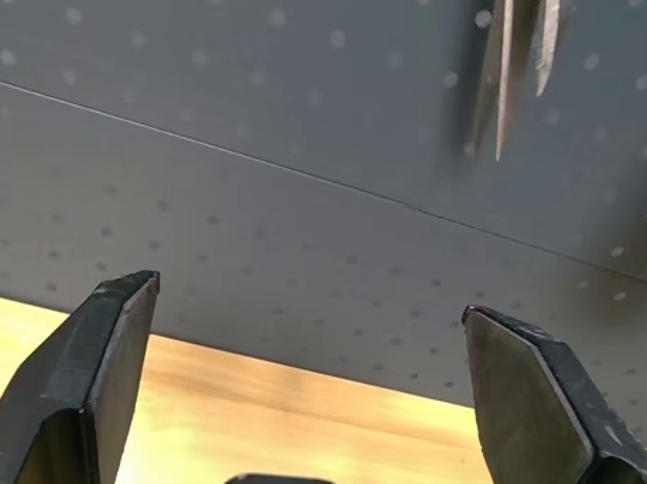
Prompt: Need the closer of the surface at (x=192, y=184) and the surface at (x=105, y=374) to the camera.
[A] the surface at (x=105, y=374)
[B] the surface at (x=192, y=184)
Response: A

Prompt: How far away from the viewer does the surface at (x=325, y=177) sit?
[A] 246mm
[B] 465mm
Response: A

Prompt: I wonder if the surface at (x=144, y=189) is further away from the camera than the surface at (x=353, y=452).
[A] Yes
[B] No
Response: B

Prompt: How far off is the surface at (x=55, y=137) from whoever took this picture?
[A] 843mm
[B] 436mm
[C] 226mm
Response: C

Prompt: Can you tell how far the surface at (x=180, y=472) is from the camera?
[A] 251mm
[B] 127mm
[C] 495mm
[D] 977mm
Response: A

Prompt: how far the surface at (x=144, y=189) from the surface at (x=353, y=452)
[A] 711mm
[B] 169mm
[C] 346mm
Response: B

Prompt: Estimate how far the surface at (x=325, y=177) lies from the surface at (x=192, y=184) in the physical scene.
[A] 96mm
[B] 58mm
[C] 35mm
[D] 160mm
Response: B

